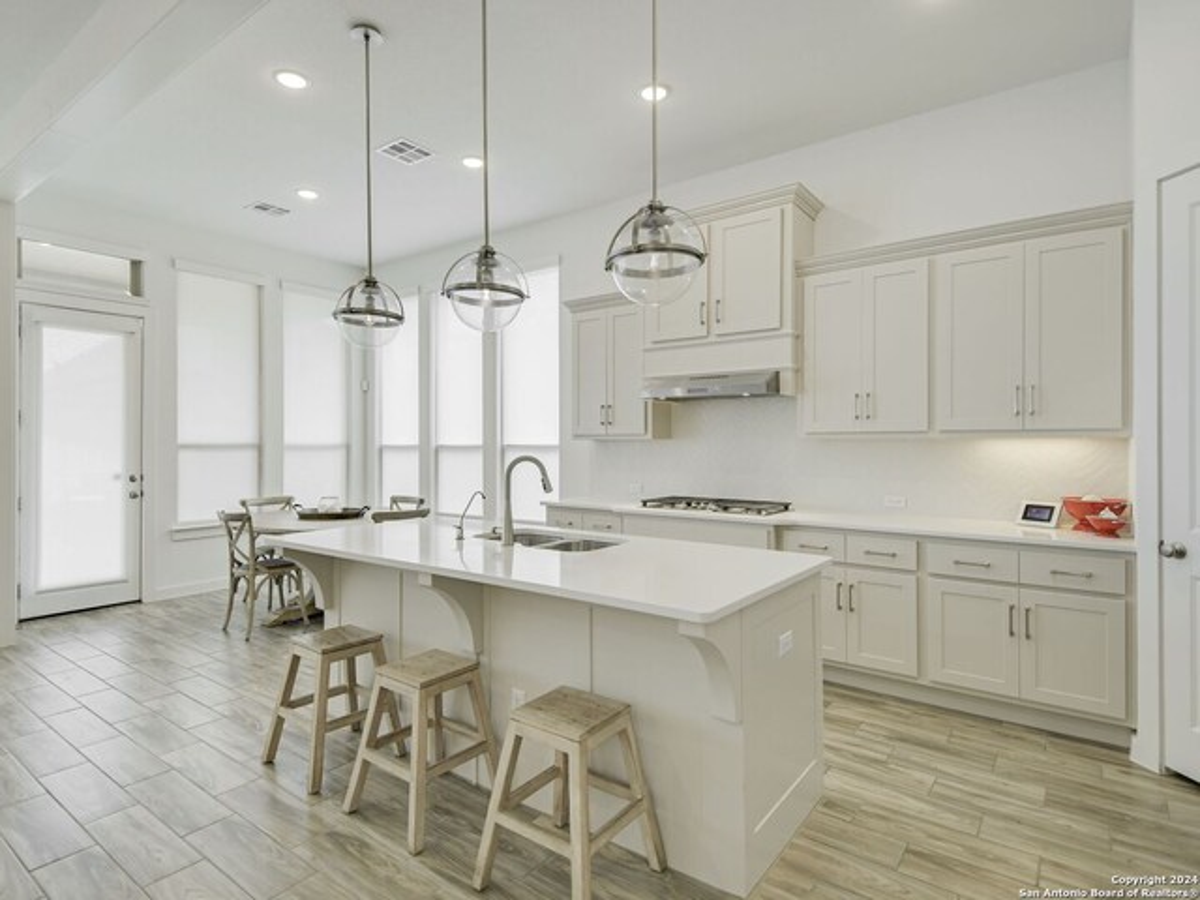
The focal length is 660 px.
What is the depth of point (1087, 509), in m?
3.311
